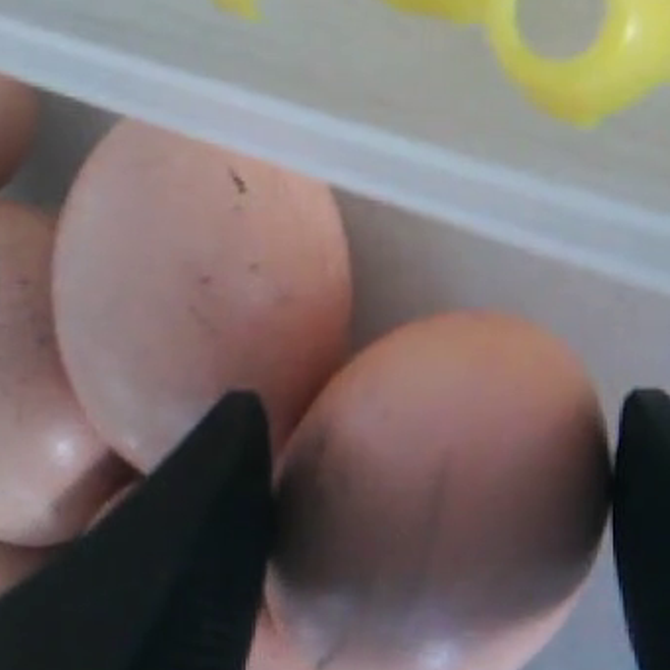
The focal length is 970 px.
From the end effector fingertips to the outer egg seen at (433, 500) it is 1.2 cm.
